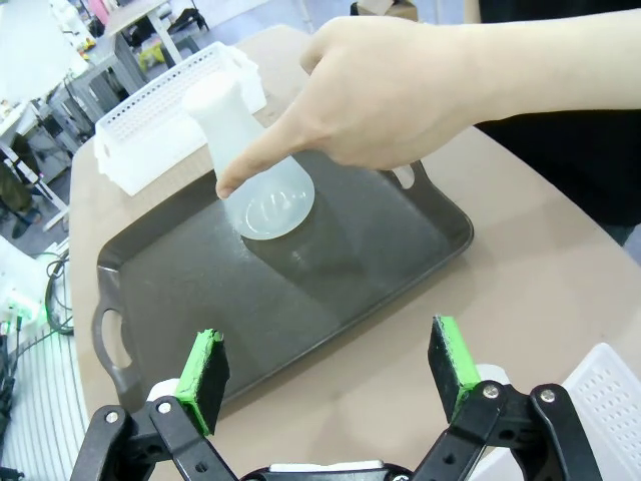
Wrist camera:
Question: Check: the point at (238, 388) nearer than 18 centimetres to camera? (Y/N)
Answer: N.

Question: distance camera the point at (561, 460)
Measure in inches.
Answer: 2.4 inches.

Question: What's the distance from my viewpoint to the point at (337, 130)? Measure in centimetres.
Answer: 17.9 centimetres.

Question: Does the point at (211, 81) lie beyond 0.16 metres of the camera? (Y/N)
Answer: Y.

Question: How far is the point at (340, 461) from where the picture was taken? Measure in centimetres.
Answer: 26.3 centimetres.

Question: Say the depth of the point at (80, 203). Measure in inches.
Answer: 22.5 inches.

